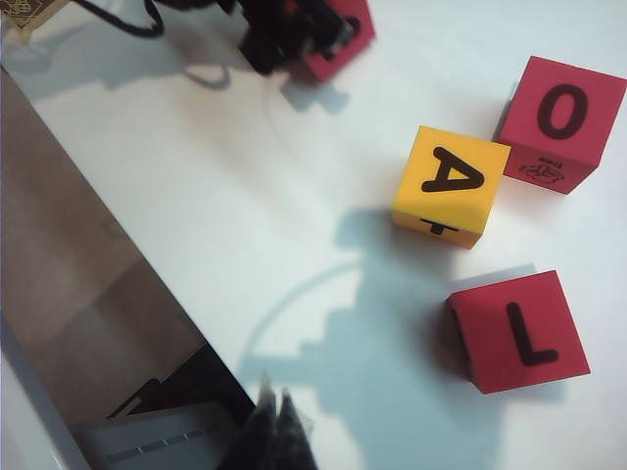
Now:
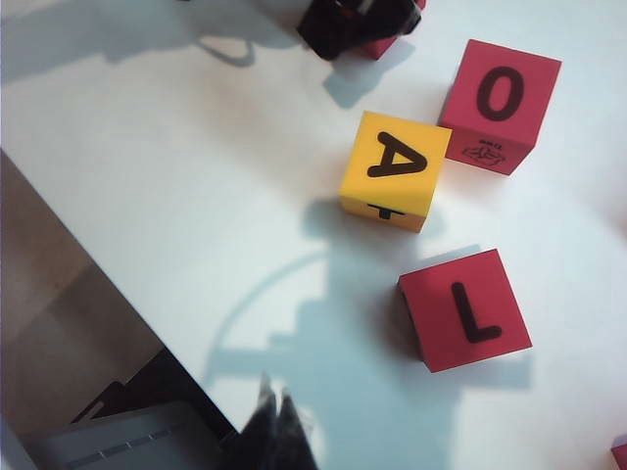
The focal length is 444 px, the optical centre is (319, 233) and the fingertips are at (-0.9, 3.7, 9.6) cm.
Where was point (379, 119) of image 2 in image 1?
[435, 135]
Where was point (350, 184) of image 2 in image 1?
[403, 198]
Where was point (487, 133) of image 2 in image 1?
[548, 151]
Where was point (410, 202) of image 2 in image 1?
[465, 218]
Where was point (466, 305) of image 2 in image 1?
[522, 326]
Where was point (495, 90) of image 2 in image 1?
[557, 107]
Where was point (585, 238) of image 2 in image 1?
out of view
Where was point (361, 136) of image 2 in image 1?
[415, 151]
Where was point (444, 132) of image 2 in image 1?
[502, 149]
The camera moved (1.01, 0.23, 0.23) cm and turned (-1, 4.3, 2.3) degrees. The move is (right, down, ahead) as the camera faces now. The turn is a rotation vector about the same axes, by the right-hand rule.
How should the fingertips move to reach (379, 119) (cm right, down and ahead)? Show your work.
Same point in image 1: (435, 135)
Lens distortion: small
With the camera's turn undone = (435, 135) rotated by (1, -4.3, -2.3) degrees = (396, 125)
Disparity in x = 396 − 379 = 17 px
Pixels from centre = 396 − 319 = 77 px
Depth = (focal length × move right − pixels from centre × move ahead) ÷ disparity = (444 × 1.01 − 77 × 0.23) ÷ 17 = (448.44 − 17.71) ÷ 17 = 430.73 ÷ 17 = 25.3 cm
Right of the camera = (x − centre x) × depth ÷ focal length = (379 − 319) × 25.3 ÷ 444 = 3.4 cm
Down from the camera = (y − centre y) × depth ÷ focal length = (119 − 233) × 25.3 ÷ 444 = -6.5 cm
From the fingertips = (right, down, depth) − fingertips = (3.4, -6.5, 25.3) − (-0.9, 3.7, 9.6) = (4.3, -10.2, 15.7) cm
Between the fingers? no
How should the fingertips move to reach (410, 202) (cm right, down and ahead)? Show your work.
Same point in image 1: (465, 218)
Lens distortion: small
With the camera's turn undone = (465, 218) rotated by (1, -4.3, -2.3) degrees = (428, 206)
Disparity in x = 428 − 410 = 18 px
Pixels from centre = 428 − 319 = 109 px
Depth = (focal length × move right − pixels from centre × move ahead) ÷ disparity = (444 × 1.01 − 109 × 0.23) ÷ 18 = (448.44 − 25.07) ÷ 18 = 423.37 ÷ 18 = 23.5 cm
Right of the camera = (x − centre x) × depth ÷ focal length = (410 − 319) × 23.5 ÷ 444 = 4.8 cm
Down from the camera = (y − centre y) × depth ÷ focal length = (202 − 233) × 23.5 ÷ 444 = -1.6 cm
From the fingertips = (right, down, depth) − fingertips = (4.8, -1.6, 23.5) − (-0.9, 3.7, 9.6) = (5.7, -5.3, 13.9) cm
Between the fingers? no
